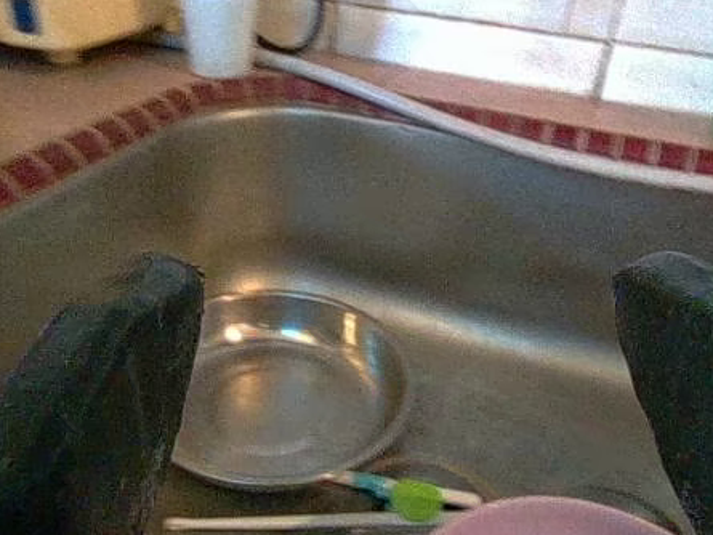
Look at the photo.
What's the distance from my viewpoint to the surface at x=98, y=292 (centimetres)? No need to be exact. I'd say 8 centimetres.
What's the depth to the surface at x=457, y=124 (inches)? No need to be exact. 15 inches from the camera.
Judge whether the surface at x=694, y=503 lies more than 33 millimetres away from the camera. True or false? true
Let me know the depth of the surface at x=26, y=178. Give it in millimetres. That's 290 millimetres.
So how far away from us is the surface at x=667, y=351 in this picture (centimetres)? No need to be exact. Somewhere near 9 centimetres.
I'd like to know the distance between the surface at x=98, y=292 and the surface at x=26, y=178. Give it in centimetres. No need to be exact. approx 25 centimetres
